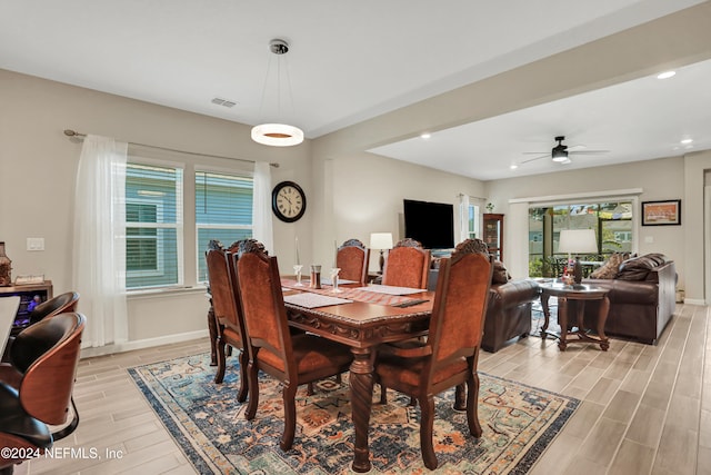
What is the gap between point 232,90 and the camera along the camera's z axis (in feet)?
11.9

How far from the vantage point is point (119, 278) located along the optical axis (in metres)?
3.65

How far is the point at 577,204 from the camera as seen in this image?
777cm

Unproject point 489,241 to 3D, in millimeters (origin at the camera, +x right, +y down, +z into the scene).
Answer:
(3183, 106, 8547)

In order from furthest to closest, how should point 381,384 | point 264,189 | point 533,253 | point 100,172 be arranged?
1. point 533,253
2. point 264,189
3. point 100,172
4. point 381,384

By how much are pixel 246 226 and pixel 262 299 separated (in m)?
2.85

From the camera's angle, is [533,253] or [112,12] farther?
[533,253]

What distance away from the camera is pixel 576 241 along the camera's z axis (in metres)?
4.21

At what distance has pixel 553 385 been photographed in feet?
9.50

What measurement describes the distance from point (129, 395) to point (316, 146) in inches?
148

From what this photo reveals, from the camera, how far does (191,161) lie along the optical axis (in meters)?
4.22

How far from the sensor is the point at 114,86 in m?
3.50

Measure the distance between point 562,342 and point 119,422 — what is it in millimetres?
4023

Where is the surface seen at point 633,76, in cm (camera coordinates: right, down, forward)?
(193, -112, 250)

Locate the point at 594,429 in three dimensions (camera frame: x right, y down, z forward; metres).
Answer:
(1.48, 1.19, 2.22)

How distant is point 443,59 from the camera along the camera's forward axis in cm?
300

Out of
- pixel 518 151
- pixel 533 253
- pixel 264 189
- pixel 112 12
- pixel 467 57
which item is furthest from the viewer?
pixel 533 253

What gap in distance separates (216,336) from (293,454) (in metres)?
1.63

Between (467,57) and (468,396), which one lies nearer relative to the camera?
(468,396)

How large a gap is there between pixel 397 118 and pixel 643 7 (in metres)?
2.25

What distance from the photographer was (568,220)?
27.0 feet

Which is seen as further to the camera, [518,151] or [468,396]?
[518,151]

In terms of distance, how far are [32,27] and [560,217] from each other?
9.22m
